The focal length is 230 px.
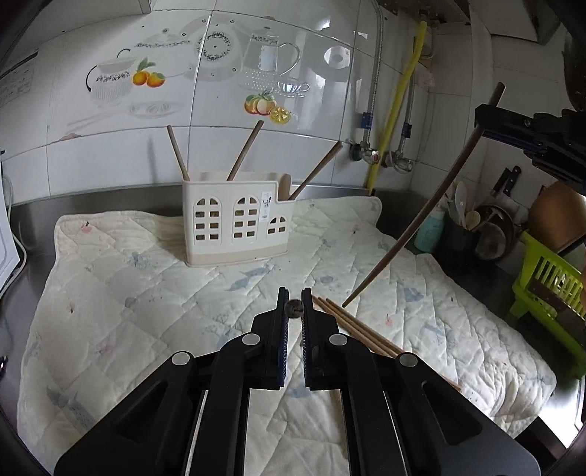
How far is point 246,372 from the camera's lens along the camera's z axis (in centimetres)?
6.3

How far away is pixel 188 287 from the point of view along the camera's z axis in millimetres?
305

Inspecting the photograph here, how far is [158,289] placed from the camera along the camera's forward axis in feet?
0.932

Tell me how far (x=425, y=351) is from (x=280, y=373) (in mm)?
279

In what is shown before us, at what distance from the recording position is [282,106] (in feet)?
1.336

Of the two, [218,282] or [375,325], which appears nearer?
[375,325]

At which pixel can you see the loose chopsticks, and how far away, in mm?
[353, 323], 283 mm

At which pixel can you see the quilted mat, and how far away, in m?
(146, 294), 0.269 m

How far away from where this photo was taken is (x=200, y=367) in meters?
0.066

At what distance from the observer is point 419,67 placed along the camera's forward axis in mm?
470

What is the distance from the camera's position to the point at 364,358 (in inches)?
2.57

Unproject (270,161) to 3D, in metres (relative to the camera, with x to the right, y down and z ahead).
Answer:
(-0.047, -0.159, 0.456)

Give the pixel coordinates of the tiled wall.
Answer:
(109, 152)

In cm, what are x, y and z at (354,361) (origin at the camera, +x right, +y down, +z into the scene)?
(2.0, 4.0, 6.5)

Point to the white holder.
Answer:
[237,223]

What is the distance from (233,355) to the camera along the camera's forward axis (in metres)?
0.067

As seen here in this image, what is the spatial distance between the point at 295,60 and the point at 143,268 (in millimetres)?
487

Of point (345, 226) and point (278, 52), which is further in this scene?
point (345, 226)

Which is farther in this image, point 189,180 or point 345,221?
point 345,221

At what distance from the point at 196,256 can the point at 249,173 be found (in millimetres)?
171

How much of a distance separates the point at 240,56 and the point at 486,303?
0.716 metres
